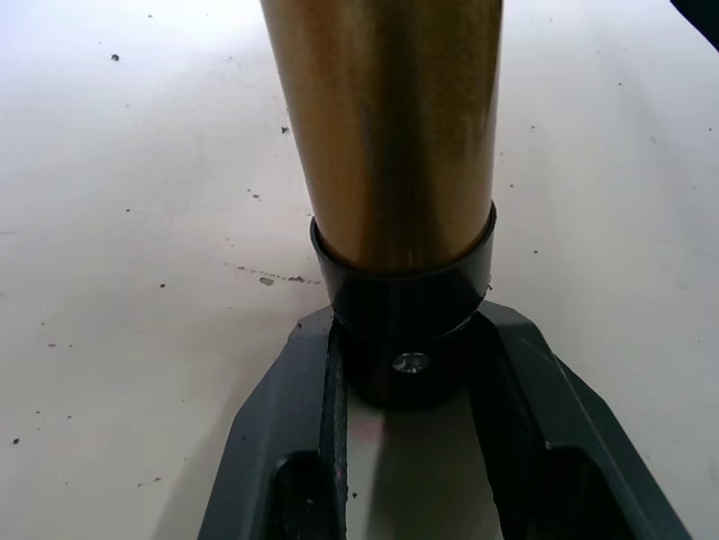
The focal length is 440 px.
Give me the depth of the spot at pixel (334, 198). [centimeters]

approx. 6.0 cm

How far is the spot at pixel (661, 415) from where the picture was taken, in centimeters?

approx. 9.3 cm

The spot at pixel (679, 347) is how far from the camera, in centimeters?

approx. 10.3 cm

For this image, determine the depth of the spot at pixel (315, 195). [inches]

approx. 2.5 in

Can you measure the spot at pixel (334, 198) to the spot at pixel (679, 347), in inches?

approx. 3.6 in

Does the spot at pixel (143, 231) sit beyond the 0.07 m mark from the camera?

yes

